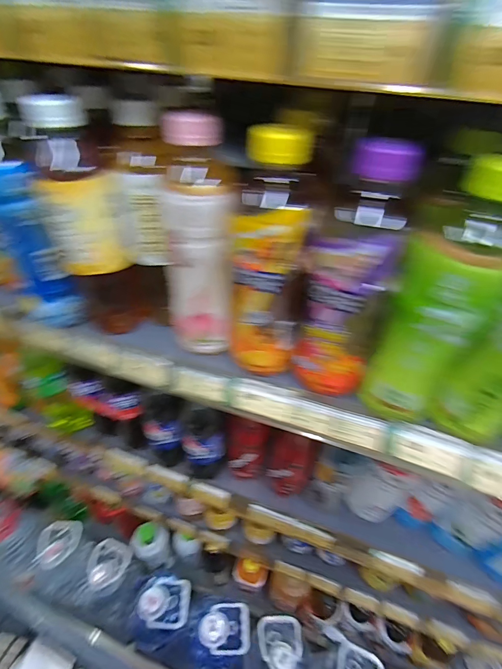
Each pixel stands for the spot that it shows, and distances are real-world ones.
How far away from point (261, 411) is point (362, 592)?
1.996ft

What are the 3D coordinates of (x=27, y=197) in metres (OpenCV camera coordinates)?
(-0.185, -0.113, 0.289)

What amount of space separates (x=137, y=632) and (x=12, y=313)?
3.598 ft

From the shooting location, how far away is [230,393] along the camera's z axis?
1.174 ft

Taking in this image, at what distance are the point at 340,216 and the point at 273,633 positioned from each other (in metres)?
0.939

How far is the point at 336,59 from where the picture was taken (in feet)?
0.603

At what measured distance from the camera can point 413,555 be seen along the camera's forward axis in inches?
21.57

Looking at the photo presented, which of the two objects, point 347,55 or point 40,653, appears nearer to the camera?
point 347,55

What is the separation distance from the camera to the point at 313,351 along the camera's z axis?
1.030ft

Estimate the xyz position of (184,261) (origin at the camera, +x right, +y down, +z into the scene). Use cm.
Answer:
(-5.7, -6.3, 30.1)

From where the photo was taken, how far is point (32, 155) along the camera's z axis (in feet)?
0.922

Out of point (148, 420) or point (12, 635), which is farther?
point (12, 635)

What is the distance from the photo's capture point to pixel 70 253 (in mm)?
321

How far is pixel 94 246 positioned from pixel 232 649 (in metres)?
0.942

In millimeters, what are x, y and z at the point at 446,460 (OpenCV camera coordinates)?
(175, 113, 314)

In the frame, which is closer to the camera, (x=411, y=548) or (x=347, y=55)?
(x=347, y=55)

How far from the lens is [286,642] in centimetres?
77.6

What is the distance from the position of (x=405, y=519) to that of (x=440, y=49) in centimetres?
59.1

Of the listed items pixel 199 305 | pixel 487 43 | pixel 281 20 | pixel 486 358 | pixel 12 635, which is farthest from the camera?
pixel 12 635

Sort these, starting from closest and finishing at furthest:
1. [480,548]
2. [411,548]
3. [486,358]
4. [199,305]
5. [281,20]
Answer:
[281,20], [486,358], [199,305], [480,548], [411,548]

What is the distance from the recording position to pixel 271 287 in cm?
27.5

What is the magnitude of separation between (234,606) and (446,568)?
556 mm

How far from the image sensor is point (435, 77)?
0.173 metres
